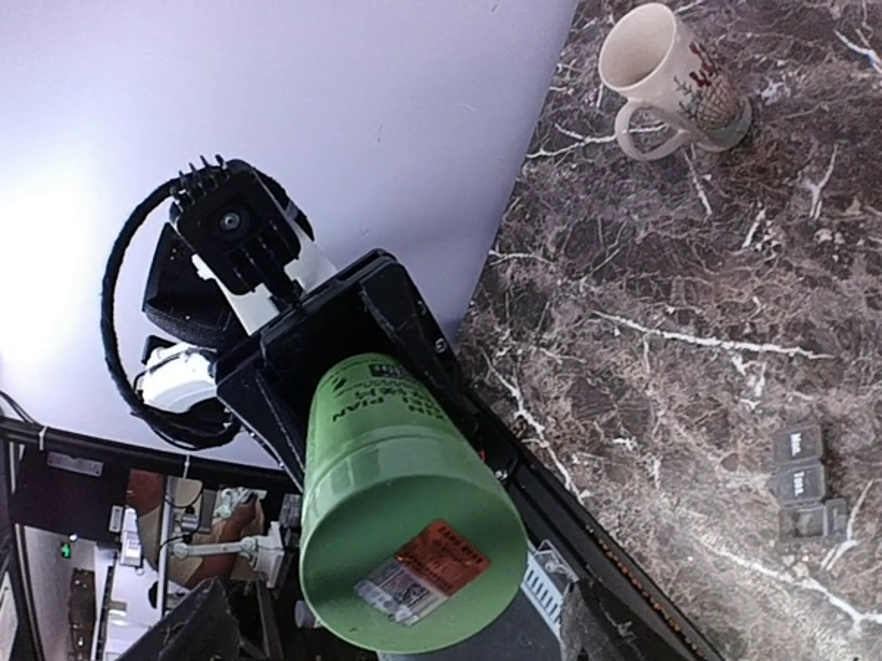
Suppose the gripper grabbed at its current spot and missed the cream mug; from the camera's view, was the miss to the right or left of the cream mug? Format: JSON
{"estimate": "left"}

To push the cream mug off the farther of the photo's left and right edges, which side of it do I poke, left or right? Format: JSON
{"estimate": "right"}

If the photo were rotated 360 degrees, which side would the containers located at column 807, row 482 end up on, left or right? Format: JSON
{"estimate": "right"}

